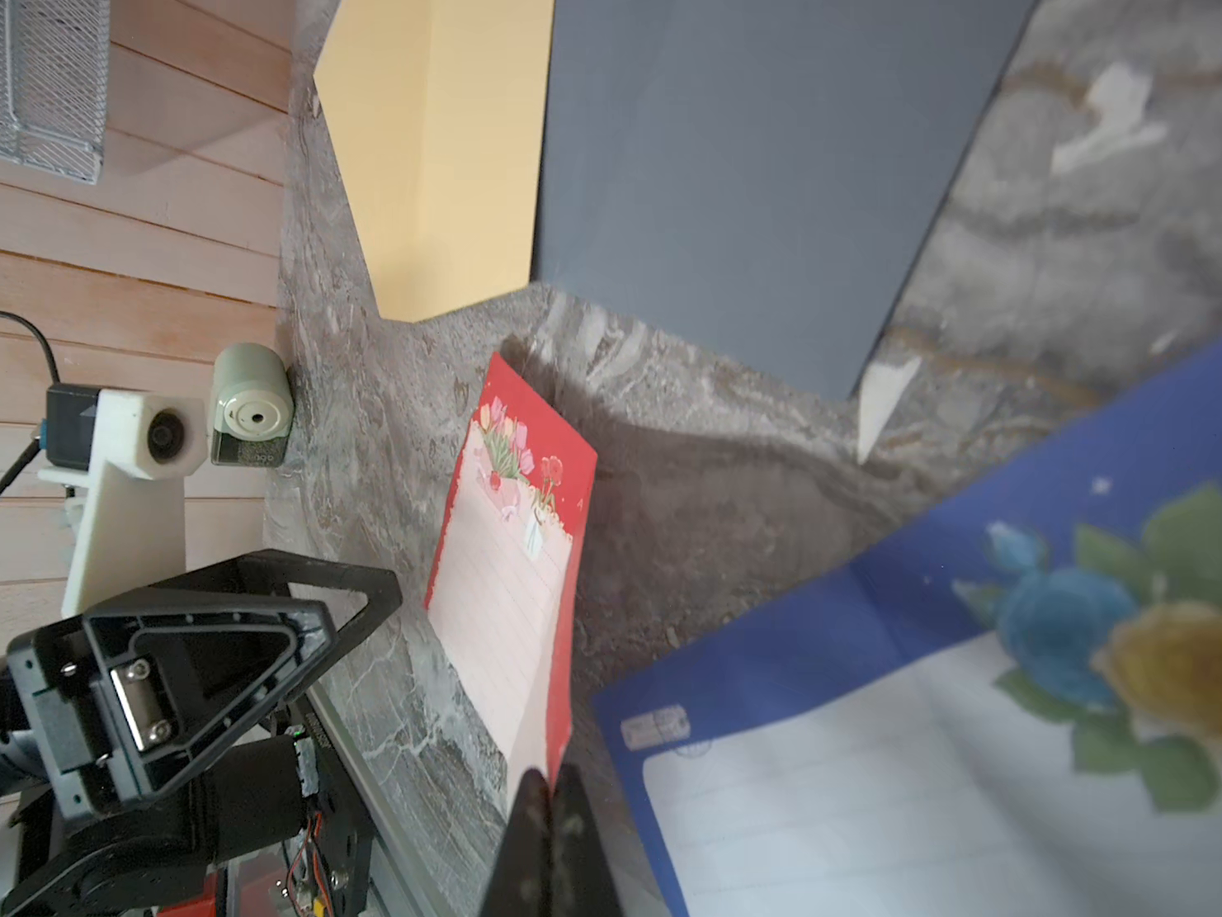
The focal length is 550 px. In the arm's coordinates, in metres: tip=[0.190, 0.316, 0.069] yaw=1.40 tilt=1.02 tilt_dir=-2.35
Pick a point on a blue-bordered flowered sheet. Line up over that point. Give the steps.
Blue-bordered flowered sheet: at (909, 810)
Where the gripper would land: (749, 725)
Error right in the image ≈ 0.032 m
Error up in the image ≈ -0.006 m
Image right, in the arm's axes = (cos(yaw), sin(yaw)) = (cos(1.40), sin(1.40)) = (0.170, 0.985)
Image up, in the arm's axes = (-sin(yaw), cos(yaw)) = (-0.985, 0.170)
Move = error right · image right + error up · image up = 0.032 · (0.170, 0.985) + (-0.006) · (-0.985, 0.170) = (0.011, 0.030) m
New position = tip + move = (0.190, 0.316) + (0.011, 0.030) = (0.201, 0.346) m
Length of the move = √(0.011² + 0.030²) = 0.032 m
Lined up before moving (within 0.02 m)? 0.032 ≥ 0.02, so no
